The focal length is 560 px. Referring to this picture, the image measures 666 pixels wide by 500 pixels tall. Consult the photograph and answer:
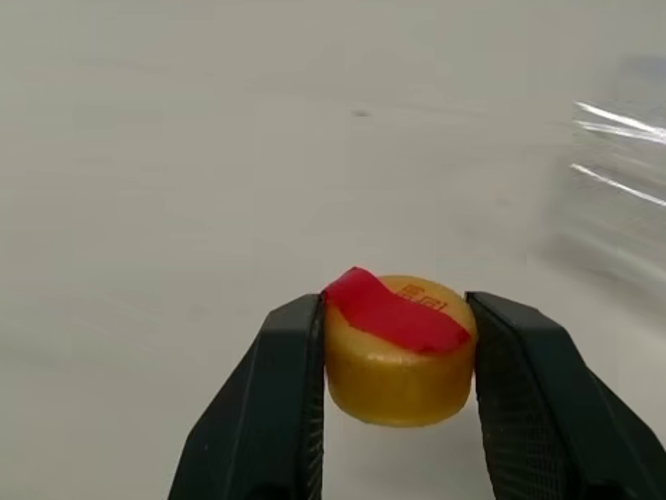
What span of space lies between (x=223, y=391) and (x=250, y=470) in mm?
13

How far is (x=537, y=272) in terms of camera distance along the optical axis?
0.19 meters

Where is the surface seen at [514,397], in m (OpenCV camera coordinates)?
(0.024, 0.020, 0.073)

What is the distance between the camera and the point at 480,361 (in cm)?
8.8

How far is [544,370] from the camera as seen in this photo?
0.07 m

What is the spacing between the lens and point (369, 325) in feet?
0.28

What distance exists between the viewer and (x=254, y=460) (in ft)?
0.20

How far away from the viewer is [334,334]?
0.287 feet

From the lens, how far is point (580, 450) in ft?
0.20

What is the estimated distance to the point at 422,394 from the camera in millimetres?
83

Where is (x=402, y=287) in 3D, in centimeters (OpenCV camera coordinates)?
(1.2, 0.6, 9.4)

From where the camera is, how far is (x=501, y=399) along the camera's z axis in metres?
0.08

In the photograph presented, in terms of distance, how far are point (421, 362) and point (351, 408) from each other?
1.4 centimetres

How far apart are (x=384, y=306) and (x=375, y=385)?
0.01 metres

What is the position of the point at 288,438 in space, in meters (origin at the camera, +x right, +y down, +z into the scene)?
(-0.005, 0.021, 0.063)
